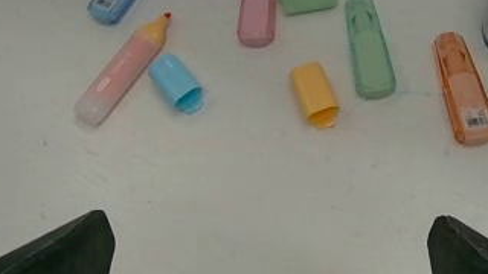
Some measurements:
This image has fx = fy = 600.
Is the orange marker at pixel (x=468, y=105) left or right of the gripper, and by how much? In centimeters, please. right: 11.7 cm
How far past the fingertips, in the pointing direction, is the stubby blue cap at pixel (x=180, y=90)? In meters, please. 0.217 m
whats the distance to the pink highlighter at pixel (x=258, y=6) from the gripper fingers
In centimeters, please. 32.0 cm
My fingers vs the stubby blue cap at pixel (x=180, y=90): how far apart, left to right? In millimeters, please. left: 74 mm
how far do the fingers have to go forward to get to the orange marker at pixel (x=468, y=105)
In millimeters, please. 189 mm
